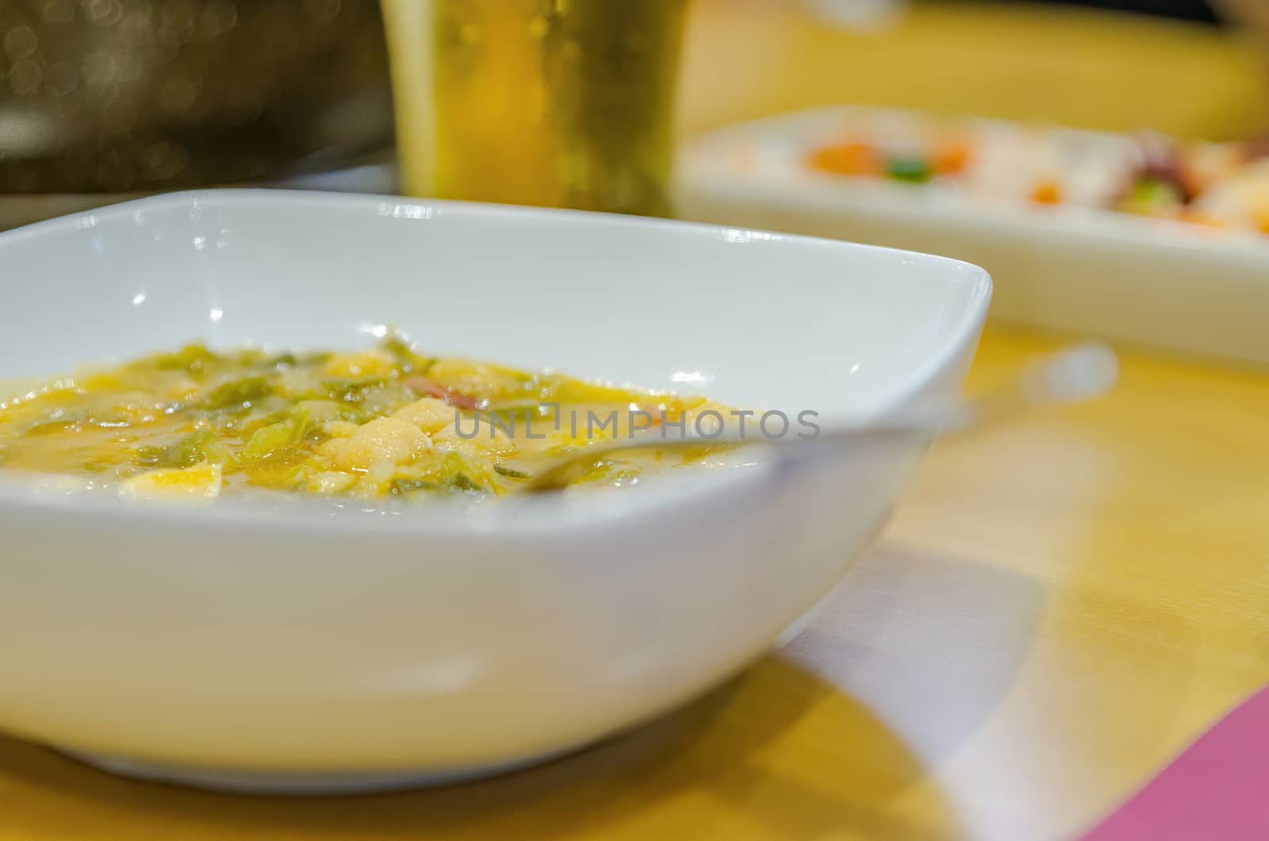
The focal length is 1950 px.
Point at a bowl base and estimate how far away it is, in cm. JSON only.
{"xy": [300, 779], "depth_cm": 32.2}
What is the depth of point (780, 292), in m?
0.427
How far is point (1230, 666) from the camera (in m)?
0.376
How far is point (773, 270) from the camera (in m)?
0.428
